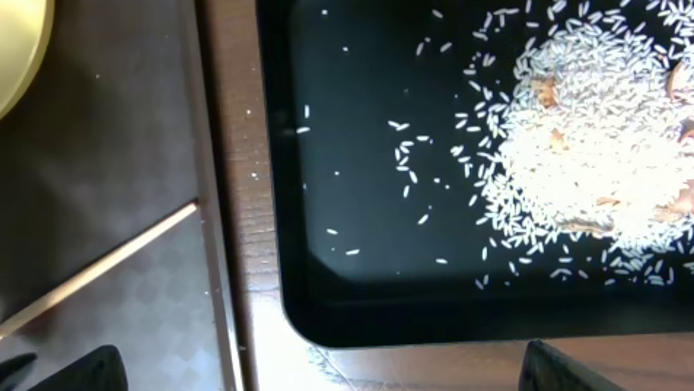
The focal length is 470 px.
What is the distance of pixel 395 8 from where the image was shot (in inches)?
9.79

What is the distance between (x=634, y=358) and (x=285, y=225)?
20.4 centimetres

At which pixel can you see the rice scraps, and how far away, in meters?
(595, 126), 0.251 meters

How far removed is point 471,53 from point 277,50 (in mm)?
100

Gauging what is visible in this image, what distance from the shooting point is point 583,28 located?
0.249 m

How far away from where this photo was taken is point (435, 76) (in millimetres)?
251

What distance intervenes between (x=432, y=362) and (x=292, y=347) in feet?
0.260

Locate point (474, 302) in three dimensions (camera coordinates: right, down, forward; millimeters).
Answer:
(69, 58, 261)

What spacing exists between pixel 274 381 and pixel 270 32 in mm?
191

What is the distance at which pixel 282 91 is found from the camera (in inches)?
9.75

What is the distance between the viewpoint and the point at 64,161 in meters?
0.254

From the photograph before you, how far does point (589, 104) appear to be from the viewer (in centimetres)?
25.0

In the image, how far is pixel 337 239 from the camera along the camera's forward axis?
25.8 cm

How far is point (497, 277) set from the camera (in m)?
0.260

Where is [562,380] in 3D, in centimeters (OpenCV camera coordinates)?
(3.6, 3.1, 8.2)
